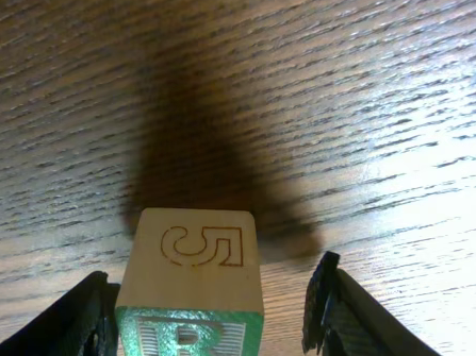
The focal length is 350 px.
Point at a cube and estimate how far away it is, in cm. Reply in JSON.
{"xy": [190, 306], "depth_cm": 6.7}
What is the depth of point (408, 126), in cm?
7.9
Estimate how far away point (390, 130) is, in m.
0.079
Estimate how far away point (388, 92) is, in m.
0.075
